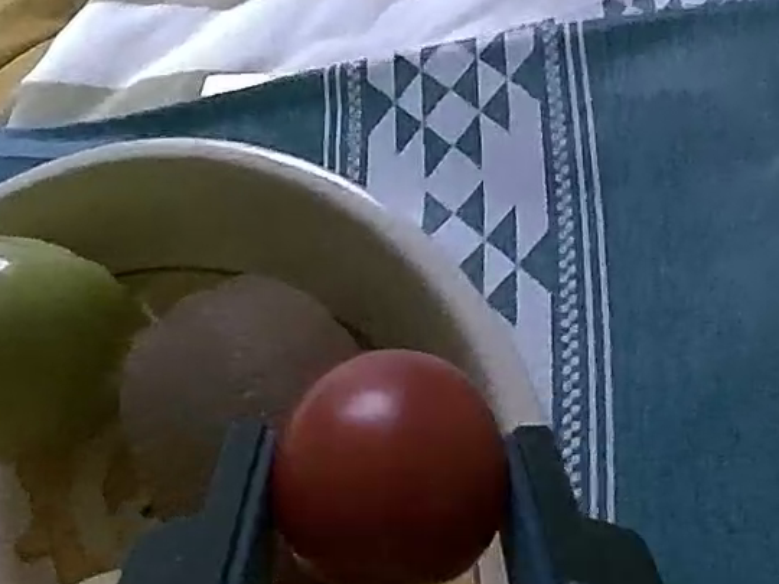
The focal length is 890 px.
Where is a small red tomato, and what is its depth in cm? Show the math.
Position in the image: (391, 457)
Endpoints: (273, 469), (507, 469)
Apparent size = 507 - 273 = 234 px
Real size ≈ 2.9 cm
Distance from the camera = focal length · real size / apparent size = 890 · 2.9 / 234 = 11.0 cm
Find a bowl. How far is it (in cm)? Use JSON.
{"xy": [182, 211], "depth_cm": 19.8}
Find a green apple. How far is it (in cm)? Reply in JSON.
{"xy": [15, 335], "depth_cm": 16.3}
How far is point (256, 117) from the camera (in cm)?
24.3
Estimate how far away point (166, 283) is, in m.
0.21
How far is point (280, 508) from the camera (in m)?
0.11
